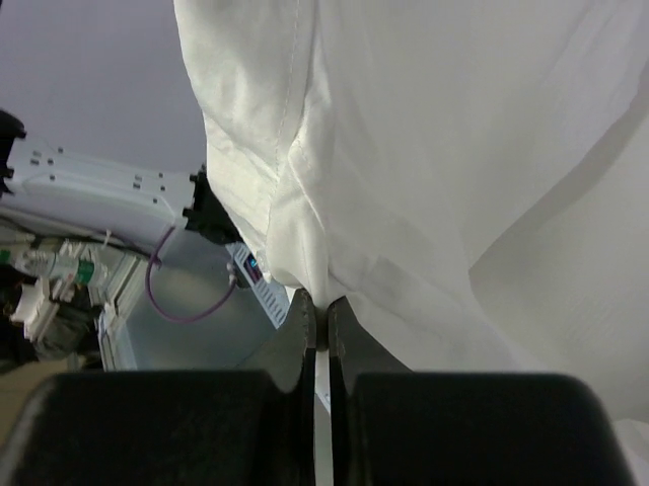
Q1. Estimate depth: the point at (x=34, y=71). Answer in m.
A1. Its depth is about 0.61 meters.

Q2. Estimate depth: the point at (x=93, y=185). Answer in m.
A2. Its depth is about 0.47 meters.

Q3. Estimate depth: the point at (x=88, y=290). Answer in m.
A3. Its depth is about 1.10 meters.

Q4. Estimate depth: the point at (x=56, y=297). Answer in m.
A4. Its depth is about 1.22 meters.

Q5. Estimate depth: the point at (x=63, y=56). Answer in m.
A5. Its depth is about 0.61 meters.

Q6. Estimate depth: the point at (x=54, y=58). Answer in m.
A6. Its depth is about 0.61 meters.

